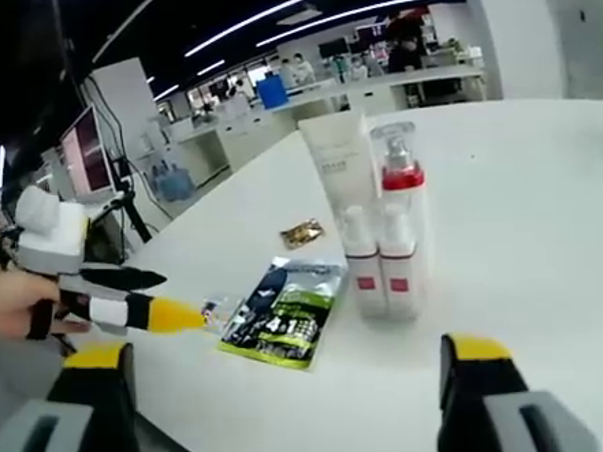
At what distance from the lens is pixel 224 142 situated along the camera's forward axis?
3020mm

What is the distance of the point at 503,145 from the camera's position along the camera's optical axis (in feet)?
1.643

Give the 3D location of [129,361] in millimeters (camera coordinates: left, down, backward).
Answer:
(66, 54, -88)

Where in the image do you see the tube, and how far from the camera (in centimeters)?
(332, 170), 25.1 centimeters

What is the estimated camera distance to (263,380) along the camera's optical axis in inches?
9.42

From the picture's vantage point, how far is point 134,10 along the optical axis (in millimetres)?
2382

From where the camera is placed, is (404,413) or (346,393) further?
(346,393)

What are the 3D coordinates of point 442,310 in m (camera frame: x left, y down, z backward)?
(-0.136, 0.082, -0.244)

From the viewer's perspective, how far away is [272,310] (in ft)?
1.037

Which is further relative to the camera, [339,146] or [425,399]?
[339,146]

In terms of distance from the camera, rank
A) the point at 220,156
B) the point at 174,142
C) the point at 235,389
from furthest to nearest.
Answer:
the point at 220,156 → the point at 174,142 → the point at 235,389

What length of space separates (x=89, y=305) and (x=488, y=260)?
1.286ft

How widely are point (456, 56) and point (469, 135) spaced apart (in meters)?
3.148

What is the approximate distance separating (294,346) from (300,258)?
0.152 metres

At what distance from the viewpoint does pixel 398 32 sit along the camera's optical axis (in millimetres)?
3453

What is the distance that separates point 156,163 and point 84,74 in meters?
2.198

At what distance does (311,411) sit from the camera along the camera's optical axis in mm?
199

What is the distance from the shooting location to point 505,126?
0.590 metres
